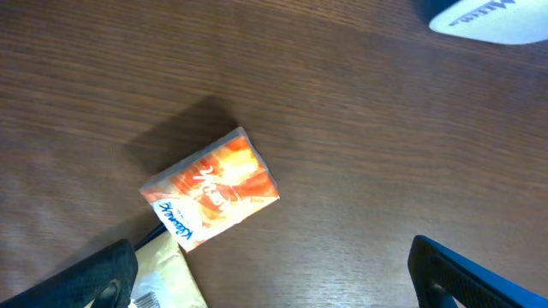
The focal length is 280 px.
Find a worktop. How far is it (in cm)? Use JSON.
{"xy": [386, 128], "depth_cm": 21.3}
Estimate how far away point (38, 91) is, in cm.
17.5
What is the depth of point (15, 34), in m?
0.17
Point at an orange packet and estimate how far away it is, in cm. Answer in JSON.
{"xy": [211, 188], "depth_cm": 17.3}
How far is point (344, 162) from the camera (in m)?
0.21
